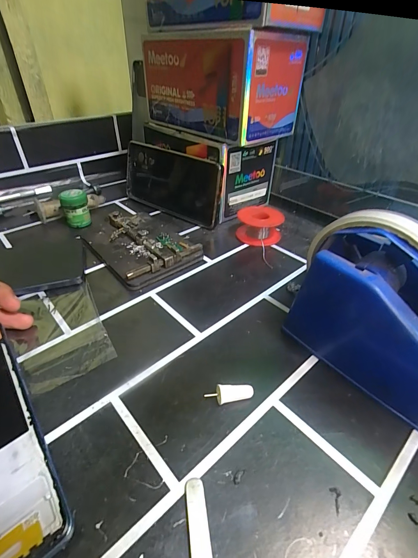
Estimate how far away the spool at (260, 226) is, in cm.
35.2
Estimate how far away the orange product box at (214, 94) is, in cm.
36.7
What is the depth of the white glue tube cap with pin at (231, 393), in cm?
18.9
